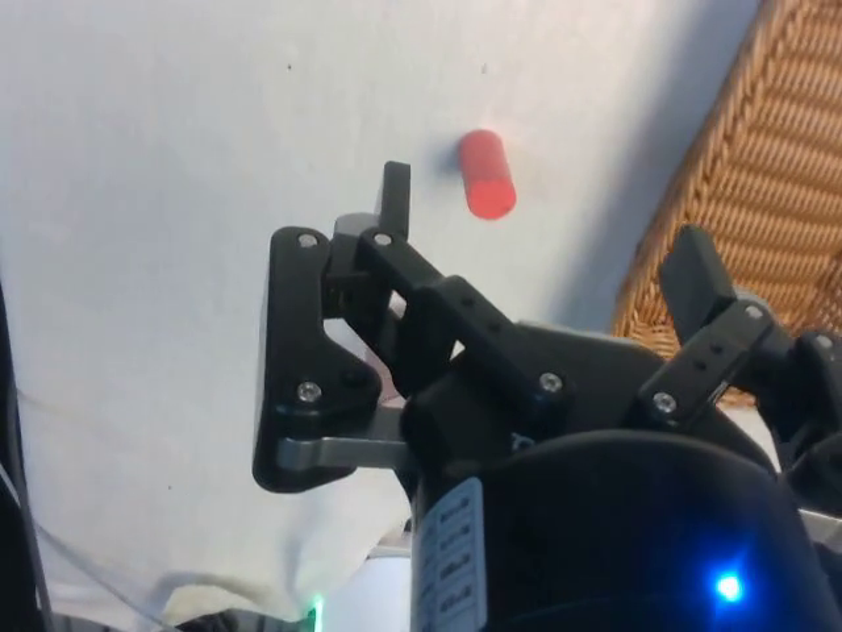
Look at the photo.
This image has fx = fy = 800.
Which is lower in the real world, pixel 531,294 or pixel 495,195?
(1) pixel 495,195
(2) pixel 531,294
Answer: 2
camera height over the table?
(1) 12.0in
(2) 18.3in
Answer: 2
